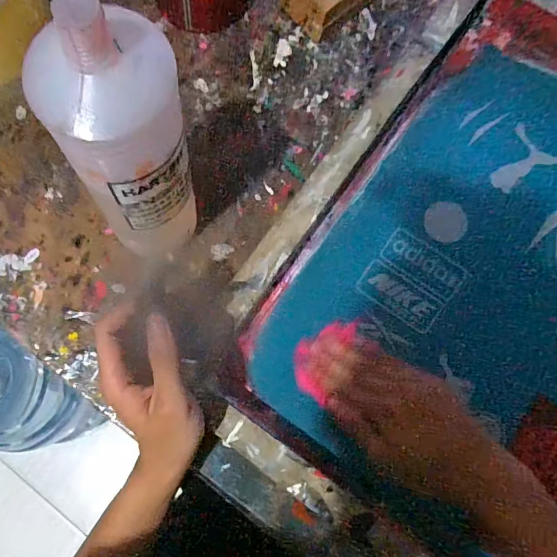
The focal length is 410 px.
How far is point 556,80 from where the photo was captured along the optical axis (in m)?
0.510

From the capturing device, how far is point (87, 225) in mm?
403

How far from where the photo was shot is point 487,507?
363mm

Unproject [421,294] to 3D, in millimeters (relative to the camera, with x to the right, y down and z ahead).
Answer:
(135, 18, 428)

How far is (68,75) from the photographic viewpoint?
0.209 m

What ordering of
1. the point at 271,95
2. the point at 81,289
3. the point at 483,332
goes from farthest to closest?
1. the point at 271,95
2. the point at 483,332
3. the point at 81,289

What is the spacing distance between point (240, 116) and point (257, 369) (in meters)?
0.269

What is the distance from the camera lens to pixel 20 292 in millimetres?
377

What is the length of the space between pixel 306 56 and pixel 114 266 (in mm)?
311

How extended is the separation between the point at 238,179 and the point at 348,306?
0.559ft

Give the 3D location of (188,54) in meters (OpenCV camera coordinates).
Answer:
(-0.103, -0.244, 0.475)

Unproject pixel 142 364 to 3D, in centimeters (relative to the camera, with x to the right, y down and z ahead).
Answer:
(-9.7, 6.1, 27.6)

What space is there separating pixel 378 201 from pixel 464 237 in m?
0.091

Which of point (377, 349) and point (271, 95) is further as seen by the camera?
point (271, 95)

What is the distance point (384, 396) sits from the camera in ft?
1.290

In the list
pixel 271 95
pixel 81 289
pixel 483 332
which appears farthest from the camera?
pixel 271 95

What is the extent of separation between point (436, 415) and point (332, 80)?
361 millimetres

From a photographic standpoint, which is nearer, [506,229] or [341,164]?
[341,164]

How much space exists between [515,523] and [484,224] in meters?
0.276

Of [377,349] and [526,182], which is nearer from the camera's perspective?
[377,349]

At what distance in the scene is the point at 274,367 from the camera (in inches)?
15.43

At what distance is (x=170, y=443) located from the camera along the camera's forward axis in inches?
10.76

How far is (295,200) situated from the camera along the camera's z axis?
15.66 inches
